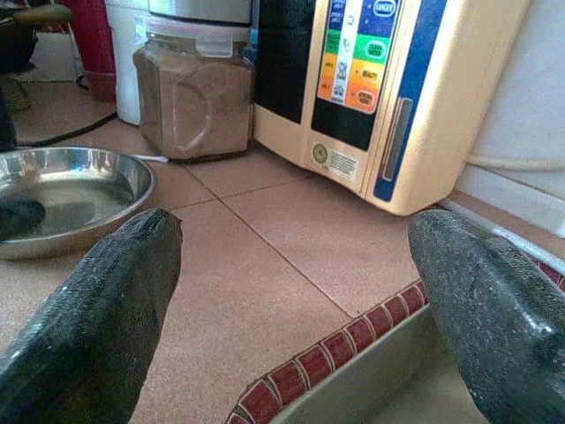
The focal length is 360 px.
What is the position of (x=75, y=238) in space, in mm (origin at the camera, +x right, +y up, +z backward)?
(-141, -22, -239)

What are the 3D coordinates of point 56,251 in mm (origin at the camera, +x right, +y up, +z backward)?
(-156, -31, -241)

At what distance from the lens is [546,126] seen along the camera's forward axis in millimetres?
341

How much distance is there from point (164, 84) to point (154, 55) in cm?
3.5

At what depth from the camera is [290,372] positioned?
7.62 inches

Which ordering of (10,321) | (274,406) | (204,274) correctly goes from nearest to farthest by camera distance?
(274,406) < (10,321) < (204,274)

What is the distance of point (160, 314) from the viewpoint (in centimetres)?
8.0

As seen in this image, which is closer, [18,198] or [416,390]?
[18,198]

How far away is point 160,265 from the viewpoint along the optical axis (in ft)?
0.27

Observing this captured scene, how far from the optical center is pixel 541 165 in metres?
0.35

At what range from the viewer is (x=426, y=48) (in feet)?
0.82

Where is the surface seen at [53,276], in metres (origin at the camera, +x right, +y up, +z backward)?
(-0.153, -0.048, -0.234)

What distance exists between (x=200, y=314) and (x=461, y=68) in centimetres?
25.1

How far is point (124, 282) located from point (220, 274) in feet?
0.63

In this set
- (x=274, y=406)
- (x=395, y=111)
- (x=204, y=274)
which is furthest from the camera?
(x=395, y=111)

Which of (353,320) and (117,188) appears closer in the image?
(353,320)

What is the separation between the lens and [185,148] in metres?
0.39

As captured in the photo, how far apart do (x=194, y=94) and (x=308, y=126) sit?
0.402 ft

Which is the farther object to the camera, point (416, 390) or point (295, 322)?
point (416, 390)

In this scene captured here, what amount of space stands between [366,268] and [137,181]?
210 mm

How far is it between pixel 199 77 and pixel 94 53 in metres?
0.29

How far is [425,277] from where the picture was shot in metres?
0.09

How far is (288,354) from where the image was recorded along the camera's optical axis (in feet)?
0.67
